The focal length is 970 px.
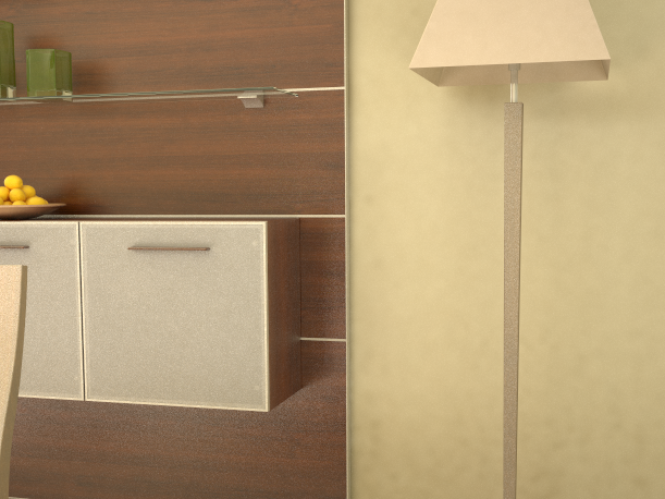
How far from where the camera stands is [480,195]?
3046 mm

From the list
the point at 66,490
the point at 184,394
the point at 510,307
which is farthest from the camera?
the point at 66,490

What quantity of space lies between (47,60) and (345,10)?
983mm

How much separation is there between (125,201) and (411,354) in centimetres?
111

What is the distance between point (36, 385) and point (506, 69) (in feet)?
5.81

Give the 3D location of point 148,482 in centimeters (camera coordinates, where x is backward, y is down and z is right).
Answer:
(-337, 82, -65)

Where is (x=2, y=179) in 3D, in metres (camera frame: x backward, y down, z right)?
(-3.44, -0.25, -1.18)

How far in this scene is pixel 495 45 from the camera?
2.47 m

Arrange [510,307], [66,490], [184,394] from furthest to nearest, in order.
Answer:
[66,490]
[184,394]
[510,307]

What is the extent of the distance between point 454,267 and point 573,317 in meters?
0.40

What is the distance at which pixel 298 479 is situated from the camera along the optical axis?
10.6 feet

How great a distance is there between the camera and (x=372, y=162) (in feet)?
10.3

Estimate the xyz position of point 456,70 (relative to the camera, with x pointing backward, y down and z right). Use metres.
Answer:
(-2.96, -0.54, 0.38)

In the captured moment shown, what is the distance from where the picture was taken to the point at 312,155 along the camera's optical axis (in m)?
3.13

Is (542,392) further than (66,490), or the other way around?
(66,490)

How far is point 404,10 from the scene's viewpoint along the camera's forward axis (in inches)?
121

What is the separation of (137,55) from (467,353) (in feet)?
4.87

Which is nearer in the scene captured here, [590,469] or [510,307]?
[510,307]

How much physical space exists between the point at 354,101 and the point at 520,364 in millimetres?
990

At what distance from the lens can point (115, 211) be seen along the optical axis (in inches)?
131

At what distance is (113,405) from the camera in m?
3.38

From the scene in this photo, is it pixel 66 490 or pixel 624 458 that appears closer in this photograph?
pixel 624 458

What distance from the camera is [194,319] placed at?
2907 millimetres
